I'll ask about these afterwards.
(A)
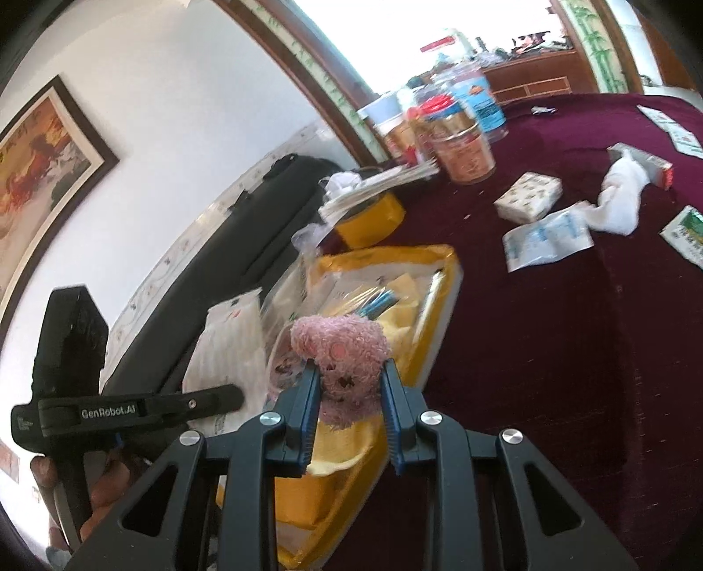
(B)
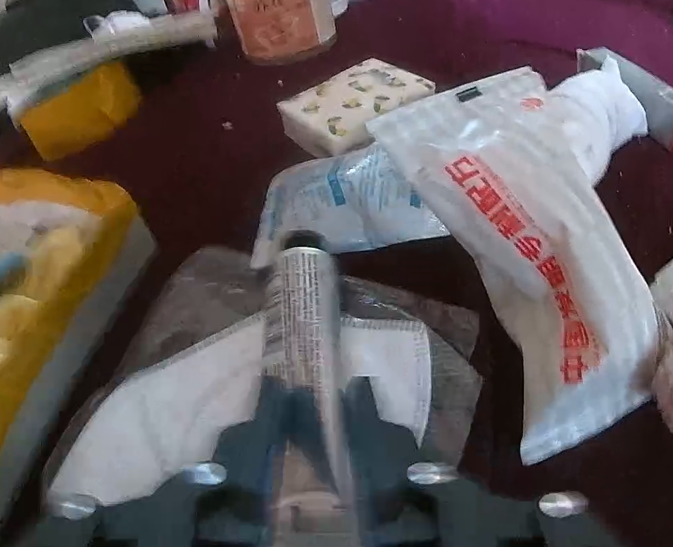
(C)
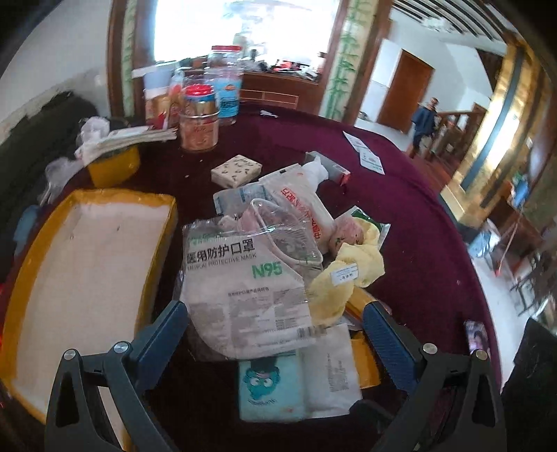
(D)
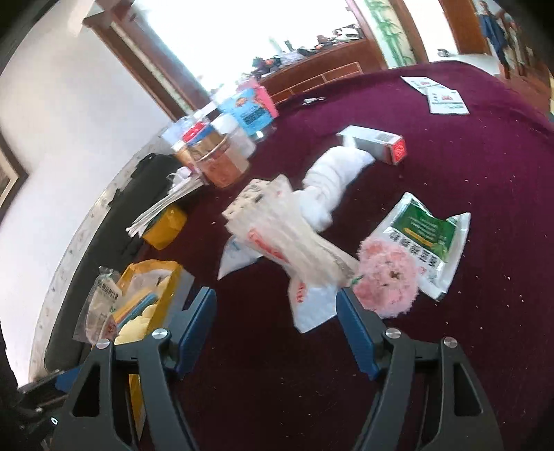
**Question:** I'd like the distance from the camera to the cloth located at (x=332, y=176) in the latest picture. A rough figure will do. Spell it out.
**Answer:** Two hundred six millimetres

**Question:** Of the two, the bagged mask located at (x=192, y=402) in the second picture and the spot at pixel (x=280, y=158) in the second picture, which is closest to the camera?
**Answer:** The bagged mask located at (x=192, y=402) in the second picture

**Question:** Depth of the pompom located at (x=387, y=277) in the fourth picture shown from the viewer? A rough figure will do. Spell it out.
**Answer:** One hundred seventeen millimetres

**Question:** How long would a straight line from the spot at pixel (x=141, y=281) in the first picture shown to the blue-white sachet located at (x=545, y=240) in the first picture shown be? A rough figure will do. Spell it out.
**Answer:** One thousand four hundred seventy-seven millimetres

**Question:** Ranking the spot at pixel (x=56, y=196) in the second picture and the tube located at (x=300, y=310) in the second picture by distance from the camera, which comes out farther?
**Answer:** The spot at pixel (x=56, y=196) in the second picture

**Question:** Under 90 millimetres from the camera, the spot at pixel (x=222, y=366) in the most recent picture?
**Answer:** No

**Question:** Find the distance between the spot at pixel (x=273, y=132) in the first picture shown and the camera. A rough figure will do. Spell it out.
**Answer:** One thousand three hundred seventy-nine millimetres

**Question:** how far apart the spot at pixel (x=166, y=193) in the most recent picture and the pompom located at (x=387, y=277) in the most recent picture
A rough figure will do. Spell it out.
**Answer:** One thousand four hundred fifty-one millimetres

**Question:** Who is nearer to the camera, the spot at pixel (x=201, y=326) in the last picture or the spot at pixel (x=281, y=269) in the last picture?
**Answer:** The spot at pixel (x=201, y=326) in the last picture

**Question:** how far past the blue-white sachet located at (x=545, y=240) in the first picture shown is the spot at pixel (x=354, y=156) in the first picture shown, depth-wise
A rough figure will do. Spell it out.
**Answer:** One thousand four hundred four millimetres

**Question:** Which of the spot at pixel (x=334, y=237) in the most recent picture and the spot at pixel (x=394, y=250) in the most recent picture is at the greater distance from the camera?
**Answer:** The spot at pixel (x=334, y=237) in the most recent picture

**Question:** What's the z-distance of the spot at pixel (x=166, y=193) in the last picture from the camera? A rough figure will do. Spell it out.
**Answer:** One thousand two hundred eighty-five millimetres

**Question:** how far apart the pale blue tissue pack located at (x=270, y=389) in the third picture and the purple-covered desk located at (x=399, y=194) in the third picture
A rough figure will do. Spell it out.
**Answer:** Four hundred seventy-one millimetres

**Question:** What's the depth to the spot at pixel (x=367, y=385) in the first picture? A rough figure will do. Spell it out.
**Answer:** One hundred twelve millimetres

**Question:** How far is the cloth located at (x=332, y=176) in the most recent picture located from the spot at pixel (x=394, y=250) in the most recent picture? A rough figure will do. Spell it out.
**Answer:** One hundred eight millimetres

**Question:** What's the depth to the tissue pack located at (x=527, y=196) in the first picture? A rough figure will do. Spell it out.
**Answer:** Two hundred thirty-one millimetres

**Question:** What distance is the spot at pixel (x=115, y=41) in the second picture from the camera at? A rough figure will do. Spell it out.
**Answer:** Two hundred sixty millimetres

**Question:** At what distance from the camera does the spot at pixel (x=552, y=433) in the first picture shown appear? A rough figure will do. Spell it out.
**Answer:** One hundred fourteen millimetres

